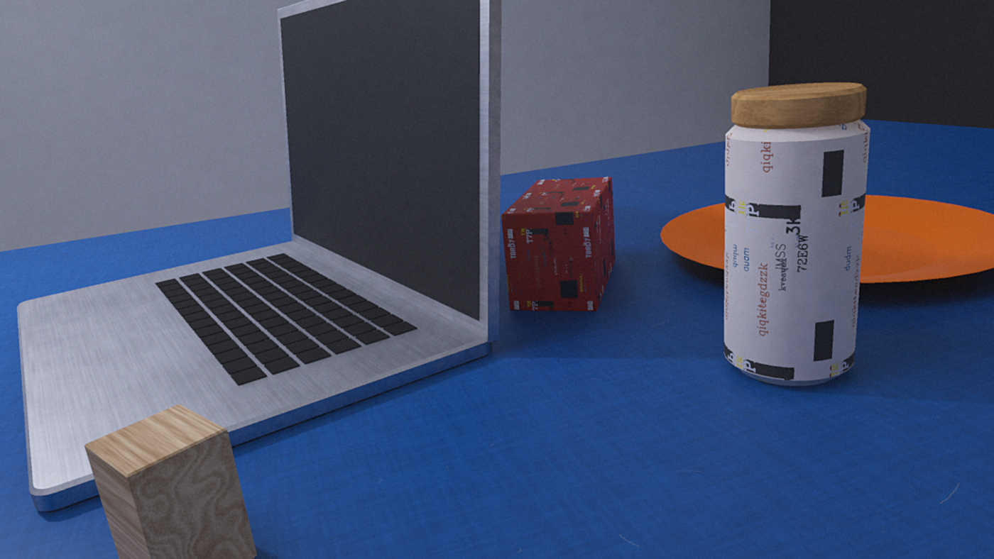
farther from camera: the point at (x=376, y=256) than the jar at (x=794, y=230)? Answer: Yes.
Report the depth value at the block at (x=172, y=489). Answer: 23.9 centimeters.
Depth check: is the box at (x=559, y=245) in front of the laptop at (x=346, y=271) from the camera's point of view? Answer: Yes.
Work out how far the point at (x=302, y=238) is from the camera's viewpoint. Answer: 67.6 centimeters.
